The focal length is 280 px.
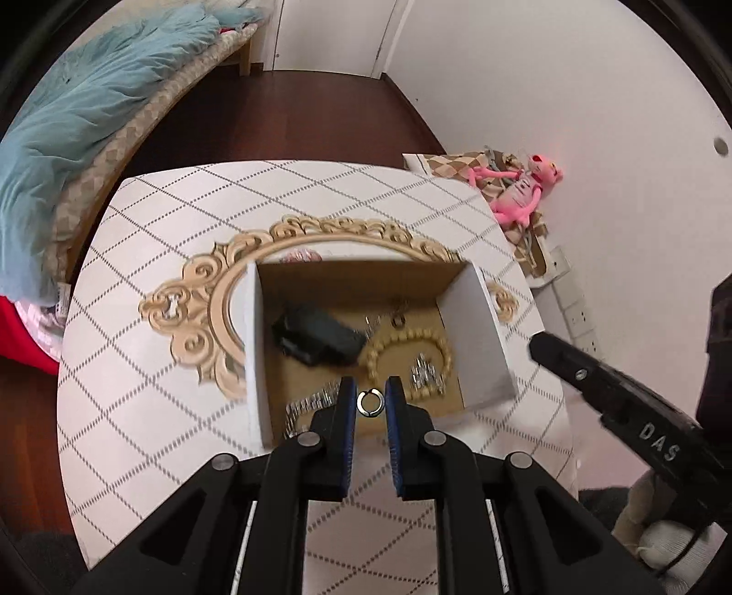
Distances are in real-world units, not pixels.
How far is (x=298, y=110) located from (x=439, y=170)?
3.200ft

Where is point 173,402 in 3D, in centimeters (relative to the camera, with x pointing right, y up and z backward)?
(-15.8, -7.4, -17.8)

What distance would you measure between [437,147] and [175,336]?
140.9 cm

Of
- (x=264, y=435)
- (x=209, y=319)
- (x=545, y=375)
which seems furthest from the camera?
(x=545, y=375)

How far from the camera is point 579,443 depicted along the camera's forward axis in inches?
22.65

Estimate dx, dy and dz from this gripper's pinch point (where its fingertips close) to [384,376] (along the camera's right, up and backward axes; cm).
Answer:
(1.4, -2.0, -10.3)

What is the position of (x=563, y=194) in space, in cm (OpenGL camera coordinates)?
(55.8, 33.5, -61.3)

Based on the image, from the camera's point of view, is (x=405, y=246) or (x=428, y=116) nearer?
(x=405, y=246)

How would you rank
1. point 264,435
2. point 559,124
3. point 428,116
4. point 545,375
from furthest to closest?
point 428,116 > point 559,124 > point 545,375 > point 264,435

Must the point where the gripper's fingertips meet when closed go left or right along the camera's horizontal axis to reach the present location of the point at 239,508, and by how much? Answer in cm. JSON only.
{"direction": "left", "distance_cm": 3.6}

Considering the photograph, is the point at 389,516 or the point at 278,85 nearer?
the point at 389,516

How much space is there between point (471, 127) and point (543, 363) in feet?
3.896

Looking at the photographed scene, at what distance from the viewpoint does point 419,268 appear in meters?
0.220

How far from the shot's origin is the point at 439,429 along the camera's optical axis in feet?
0.742

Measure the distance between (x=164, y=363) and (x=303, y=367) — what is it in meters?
0.123

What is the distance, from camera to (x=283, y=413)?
199 mm

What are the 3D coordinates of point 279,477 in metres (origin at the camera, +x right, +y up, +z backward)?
(-0.024, -0.044, -0.062)

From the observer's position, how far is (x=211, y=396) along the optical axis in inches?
7.52

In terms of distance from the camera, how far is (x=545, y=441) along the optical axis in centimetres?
24.4

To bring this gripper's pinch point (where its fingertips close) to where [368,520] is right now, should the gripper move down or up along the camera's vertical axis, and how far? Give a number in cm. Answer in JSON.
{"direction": "down", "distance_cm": 13.1}

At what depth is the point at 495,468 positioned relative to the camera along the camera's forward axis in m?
0.069

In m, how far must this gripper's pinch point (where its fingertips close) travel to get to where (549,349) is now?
0.101

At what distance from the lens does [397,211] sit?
33.0cm

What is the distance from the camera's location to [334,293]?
0.228 metres

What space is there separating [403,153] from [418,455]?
139.6cm

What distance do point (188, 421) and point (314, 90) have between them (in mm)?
1923

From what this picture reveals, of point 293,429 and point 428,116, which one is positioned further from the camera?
point 428,116
